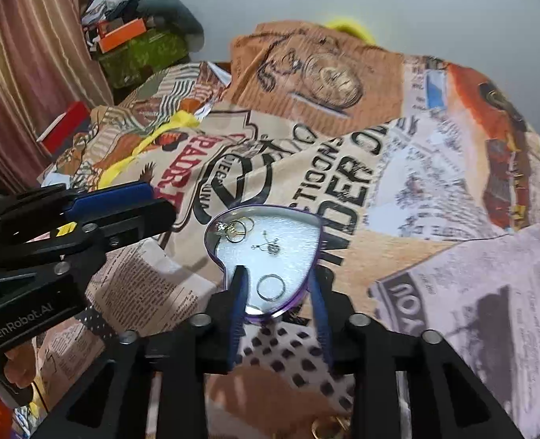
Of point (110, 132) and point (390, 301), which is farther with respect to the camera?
point (110, 132)

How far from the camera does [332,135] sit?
0.39 m

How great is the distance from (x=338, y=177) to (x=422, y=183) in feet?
0.32

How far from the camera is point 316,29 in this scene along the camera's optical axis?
17.76 inches

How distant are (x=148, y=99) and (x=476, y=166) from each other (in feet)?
3.38

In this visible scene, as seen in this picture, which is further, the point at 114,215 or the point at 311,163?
the point at 311,163

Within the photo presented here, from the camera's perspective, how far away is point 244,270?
113 millimetres

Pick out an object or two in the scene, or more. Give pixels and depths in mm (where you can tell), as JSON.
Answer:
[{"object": "bedspread", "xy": [442, 198], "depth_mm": 215}, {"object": "silver ring", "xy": [270, 287]}, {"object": "purple heart-shaped tray", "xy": [315, 229], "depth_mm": 198}, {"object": "small earring", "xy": [269, 247], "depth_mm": 205}]

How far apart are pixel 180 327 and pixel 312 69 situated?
48.0 centimetres

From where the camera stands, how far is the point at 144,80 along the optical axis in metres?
0.93

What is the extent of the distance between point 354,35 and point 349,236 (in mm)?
1220

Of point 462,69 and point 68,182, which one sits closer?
point 462,69

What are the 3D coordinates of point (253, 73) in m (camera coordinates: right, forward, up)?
(-0.033, 0.413, 0.283)

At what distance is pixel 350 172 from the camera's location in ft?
0.83

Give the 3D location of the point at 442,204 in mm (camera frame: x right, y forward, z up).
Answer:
(178, 207, 15)

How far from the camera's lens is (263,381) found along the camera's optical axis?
132mm

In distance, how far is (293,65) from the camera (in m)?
0.40

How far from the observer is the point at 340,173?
9.94 inches
